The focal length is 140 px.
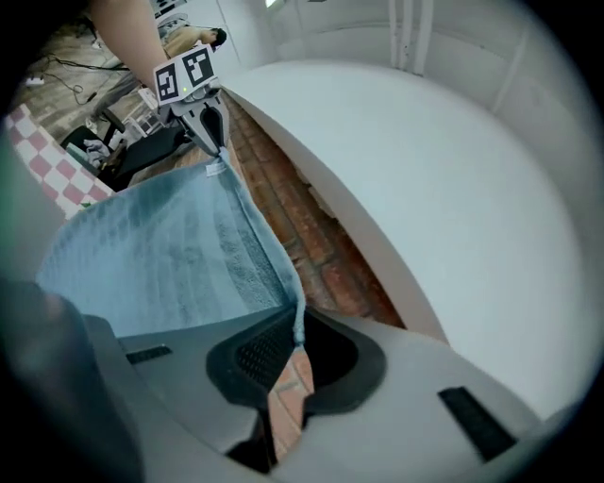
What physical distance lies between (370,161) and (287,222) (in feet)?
0.687

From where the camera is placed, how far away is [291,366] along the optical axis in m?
0.207

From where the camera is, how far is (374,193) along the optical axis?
0.513ft

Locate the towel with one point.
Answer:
(170, 254)

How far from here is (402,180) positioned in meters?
0.159

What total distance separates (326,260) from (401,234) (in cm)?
16.1

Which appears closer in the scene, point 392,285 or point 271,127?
point 392,285

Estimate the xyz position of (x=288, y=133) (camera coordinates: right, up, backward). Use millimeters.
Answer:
(-31, 215, -253)

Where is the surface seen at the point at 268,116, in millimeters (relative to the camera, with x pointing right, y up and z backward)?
(-93, 327, -308)

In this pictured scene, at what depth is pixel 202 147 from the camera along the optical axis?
210 mm

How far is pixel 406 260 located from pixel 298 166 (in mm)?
285

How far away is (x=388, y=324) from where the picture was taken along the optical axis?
0.210m

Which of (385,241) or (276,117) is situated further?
(276,117)

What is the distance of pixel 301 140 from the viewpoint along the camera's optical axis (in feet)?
0.733

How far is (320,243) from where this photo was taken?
290 mm

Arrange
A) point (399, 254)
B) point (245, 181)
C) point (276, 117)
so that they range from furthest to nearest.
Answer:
point (245, 181) > point (276, 117) > point (399, 254)

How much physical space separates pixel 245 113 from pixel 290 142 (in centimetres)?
78.3

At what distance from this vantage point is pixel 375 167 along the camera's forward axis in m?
0.173
